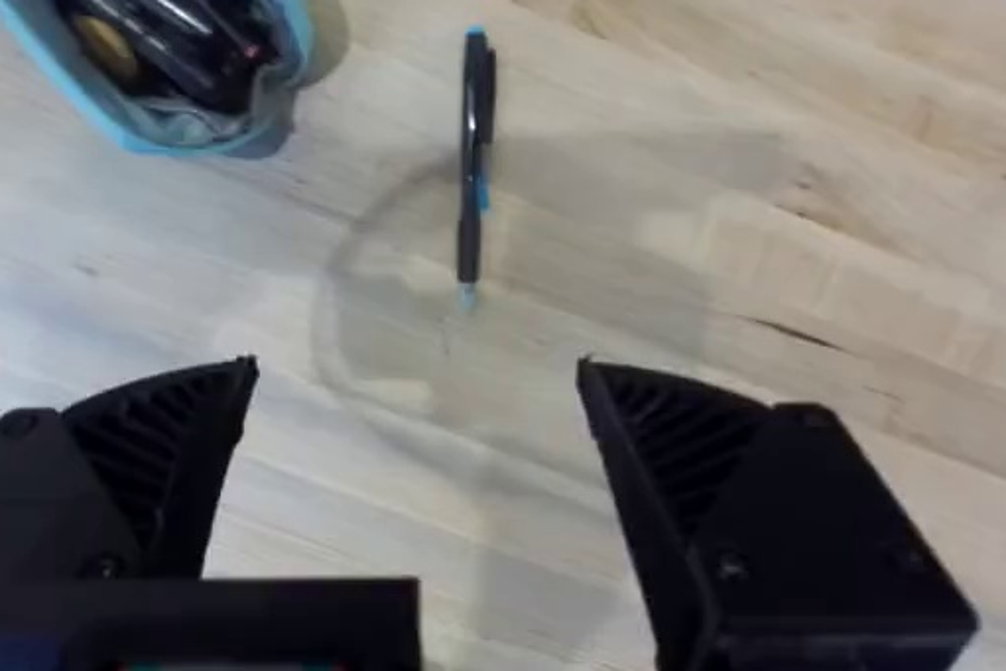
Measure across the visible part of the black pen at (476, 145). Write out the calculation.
Actual size ≈ 13.9 cm
Endpoints: (471, 300), (481, 30)
Size in pixels = sqrt((481 - 471)^2 + (300 - 30)^2) = 270 px
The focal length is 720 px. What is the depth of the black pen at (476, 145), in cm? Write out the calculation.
Distance = focal length * actual size / size in pixels = 720 * 13.9 / 270 = 37.1 cm
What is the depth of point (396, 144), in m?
0.381
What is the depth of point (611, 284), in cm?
39.2
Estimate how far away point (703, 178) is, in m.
0.380
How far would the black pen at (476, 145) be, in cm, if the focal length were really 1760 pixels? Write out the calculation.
Distance = focal length * actual size / size in pixels = 1760 * 13.9 / 270 = 90.6 cm
